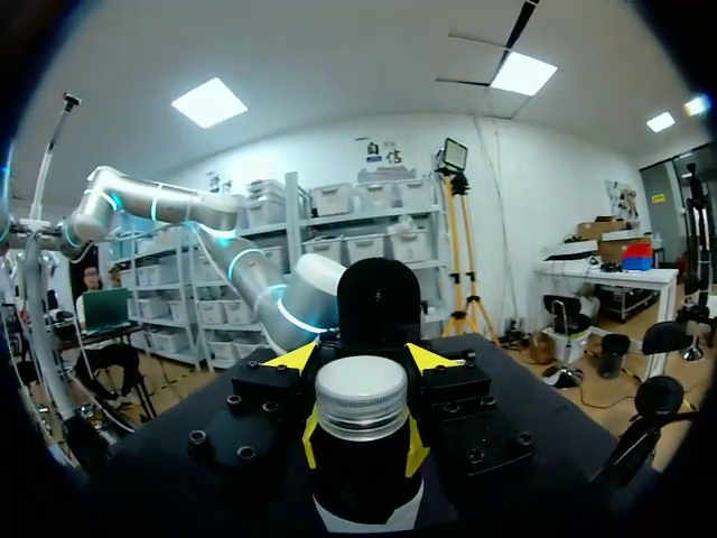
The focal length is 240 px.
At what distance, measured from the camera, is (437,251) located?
2.069 m

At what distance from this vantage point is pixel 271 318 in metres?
0.340

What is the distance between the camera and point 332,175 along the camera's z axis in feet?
7.540

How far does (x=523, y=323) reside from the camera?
6.820ft

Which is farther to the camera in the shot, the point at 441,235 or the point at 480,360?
the point at 441,235

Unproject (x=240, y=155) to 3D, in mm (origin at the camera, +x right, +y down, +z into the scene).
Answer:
(-1501, -1332, 2361)

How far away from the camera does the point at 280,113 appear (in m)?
1.998

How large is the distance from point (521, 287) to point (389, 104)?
2.382 metres

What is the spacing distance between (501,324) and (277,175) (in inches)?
113.85

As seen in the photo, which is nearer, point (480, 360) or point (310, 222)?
point (480, 360)

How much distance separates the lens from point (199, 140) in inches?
80.14

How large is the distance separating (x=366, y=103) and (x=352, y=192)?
113.3 centimetres

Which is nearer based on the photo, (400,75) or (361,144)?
(400,75)

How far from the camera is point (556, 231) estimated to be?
205.1 centimetres

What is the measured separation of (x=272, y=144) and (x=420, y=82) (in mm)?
1744

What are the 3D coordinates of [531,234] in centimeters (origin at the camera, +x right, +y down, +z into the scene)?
(181.9, -32.8, 208.2)

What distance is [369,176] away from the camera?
7.437 ft

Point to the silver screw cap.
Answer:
(362, 390)
